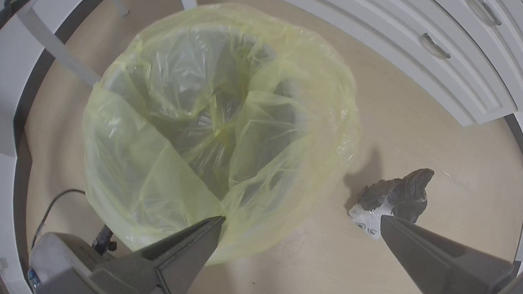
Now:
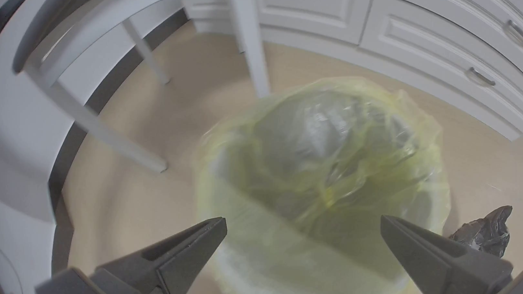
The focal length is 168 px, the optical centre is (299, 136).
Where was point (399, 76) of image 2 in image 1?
[350, 30]
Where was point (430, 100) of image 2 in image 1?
[379, 60]
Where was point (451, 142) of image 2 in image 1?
[389, 104]
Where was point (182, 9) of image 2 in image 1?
out of view
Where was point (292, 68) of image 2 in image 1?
[243, 7]
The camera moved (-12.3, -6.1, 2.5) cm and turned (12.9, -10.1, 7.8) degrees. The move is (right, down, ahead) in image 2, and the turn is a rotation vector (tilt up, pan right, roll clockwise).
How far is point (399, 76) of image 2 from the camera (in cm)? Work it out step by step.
Match in image 1: (350, 30)
Lens distortion: too large to triangulate
Depth by eye ≈ 50.7 cm
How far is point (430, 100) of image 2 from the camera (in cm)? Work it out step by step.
Match in image 1: (379, 60)
Lens distortion: too large to triangulate
Depth by eye ≈ 48.7 cm
